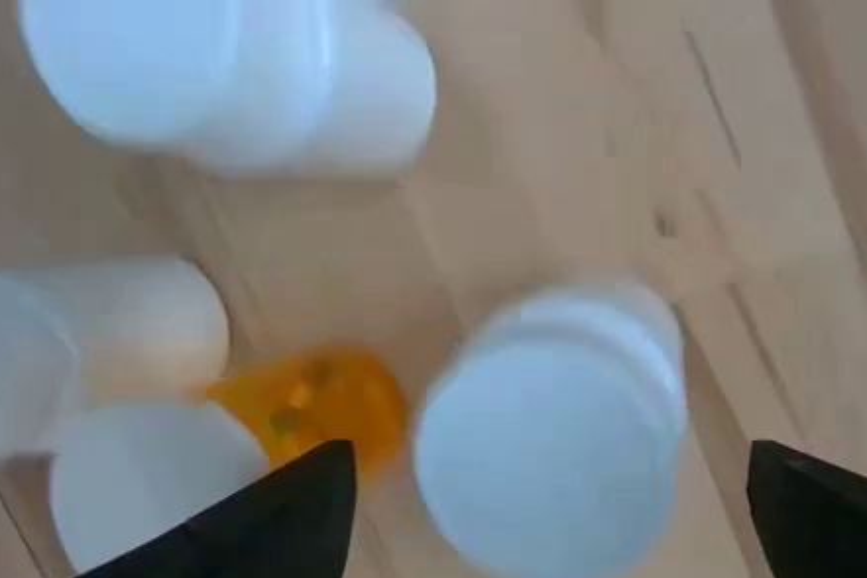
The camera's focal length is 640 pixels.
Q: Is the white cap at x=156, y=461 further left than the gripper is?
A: yes
